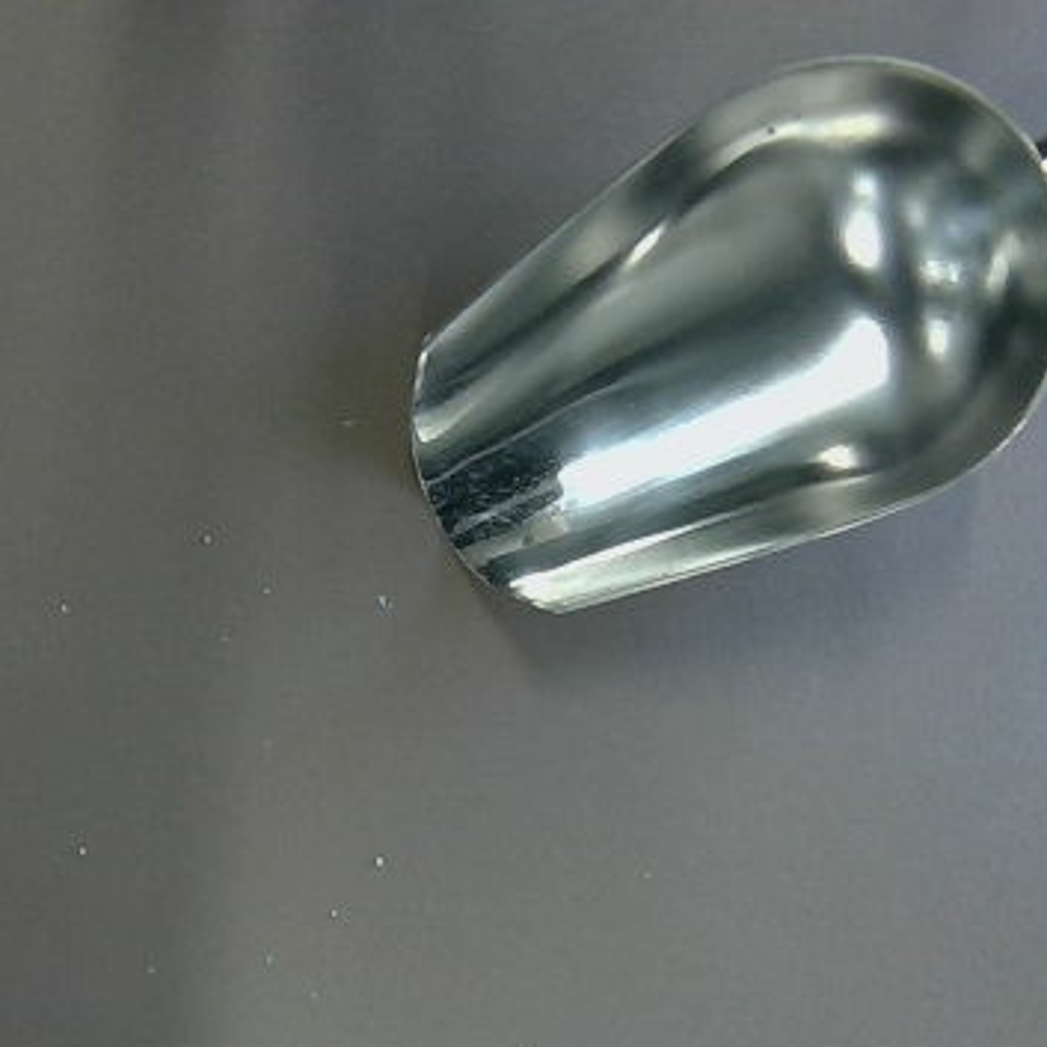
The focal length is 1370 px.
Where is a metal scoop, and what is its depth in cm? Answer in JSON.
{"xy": [766, 327], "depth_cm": 31.1}
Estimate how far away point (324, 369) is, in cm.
33.1
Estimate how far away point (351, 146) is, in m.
0.331
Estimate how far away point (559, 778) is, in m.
0.335
